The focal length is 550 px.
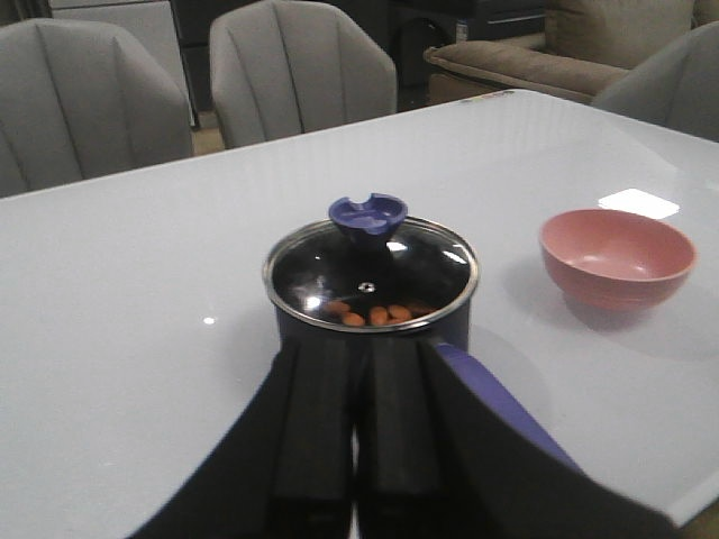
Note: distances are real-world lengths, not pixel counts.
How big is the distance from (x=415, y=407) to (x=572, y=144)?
2.939 feet

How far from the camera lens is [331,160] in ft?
2.901

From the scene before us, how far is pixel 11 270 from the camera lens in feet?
2.065

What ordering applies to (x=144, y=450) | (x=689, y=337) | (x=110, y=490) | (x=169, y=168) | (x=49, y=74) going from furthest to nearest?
1. (x=49, y=74)
2. (x=169, y=168)
3. (x=689, y=337)
4. (x=144, y=450)
5. (x=110, y=490)

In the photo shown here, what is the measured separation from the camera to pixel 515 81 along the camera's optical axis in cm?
167.8

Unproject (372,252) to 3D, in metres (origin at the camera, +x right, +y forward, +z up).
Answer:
(0.009, 0.422, -0.006)

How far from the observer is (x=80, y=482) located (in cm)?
37.9

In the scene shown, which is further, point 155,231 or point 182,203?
point 182,203

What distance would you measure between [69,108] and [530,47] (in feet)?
5.000

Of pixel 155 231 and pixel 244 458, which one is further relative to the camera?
pixel 155 231

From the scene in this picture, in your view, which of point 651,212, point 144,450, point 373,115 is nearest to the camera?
point 144,450

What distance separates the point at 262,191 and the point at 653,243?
0.497m

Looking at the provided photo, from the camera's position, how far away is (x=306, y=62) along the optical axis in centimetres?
140.0

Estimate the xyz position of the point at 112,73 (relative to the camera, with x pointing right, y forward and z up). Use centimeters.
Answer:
(-54.2, 121.6, 37.5)

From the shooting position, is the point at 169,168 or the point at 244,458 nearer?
the point at 244,458

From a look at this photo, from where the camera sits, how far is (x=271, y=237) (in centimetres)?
66.8

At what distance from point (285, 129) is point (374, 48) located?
301mm

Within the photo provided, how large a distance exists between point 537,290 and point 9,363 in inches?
19.38

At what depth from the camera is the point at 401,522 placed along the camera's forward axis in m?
0.075

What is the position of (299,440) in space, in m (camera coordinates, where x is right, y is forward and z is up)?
(-0.009, 0.079, -0.028)

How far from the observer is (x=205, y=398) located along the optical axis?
442 millimetres

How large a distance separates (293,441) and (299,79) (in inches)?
55.55

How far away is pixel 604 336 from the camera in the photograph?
48.7 centimetres
